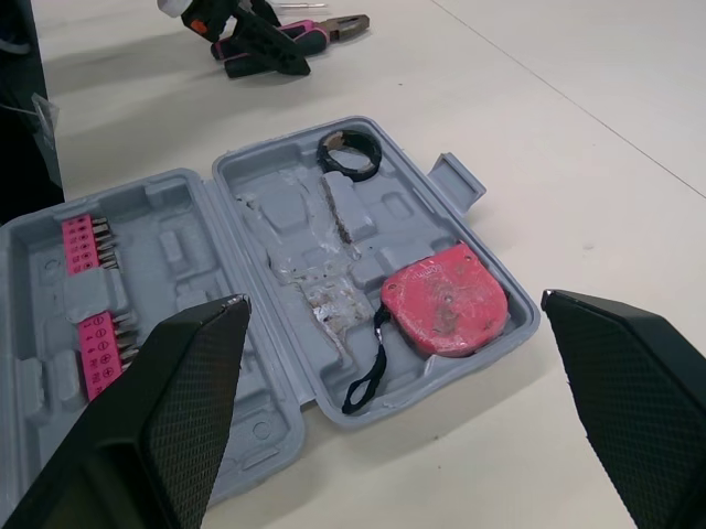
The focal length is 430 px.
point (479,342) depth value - 210 millimeters
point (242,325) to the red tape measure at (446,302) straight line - 144 millimeters
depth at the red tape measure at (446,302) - 223 millimeters
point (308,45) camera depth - 406 millimeters
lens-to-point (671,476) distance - 63 millimeters
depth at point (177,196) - 280 millimeters
